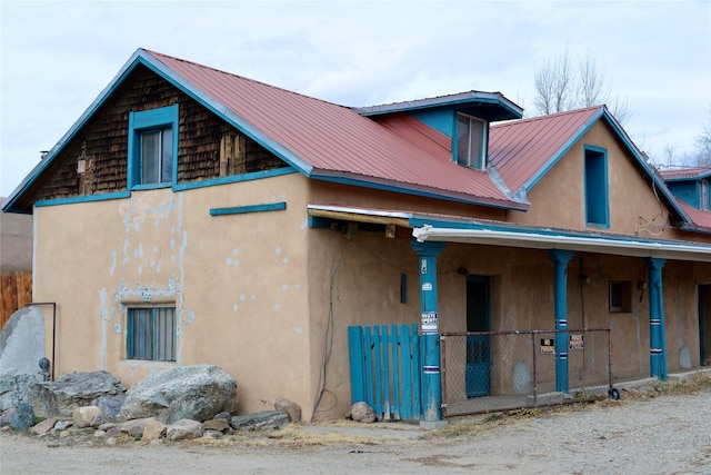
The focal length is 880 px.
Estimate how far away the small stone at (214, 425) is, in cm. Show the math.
Opposite edges: (202, 425), (229, 425)
True size: about 35.3 cm
Size in the image = 229 - 202 = 27 px
Depth = focal length * true size / size in the image = 880 * 35.3 / 27 = 1150.5 cm
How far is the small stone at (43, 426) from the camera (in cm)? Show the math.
Opposite edges: (31, 433), (57, 420)
True size: about 40.5 cm
Size in the image = sqrt((57 - 31)^2 + (433 - 420)^2) = 29 px
Depth = focal length * true size / size in the image = 880 * 40.5 / 29 = 1229.0 cm
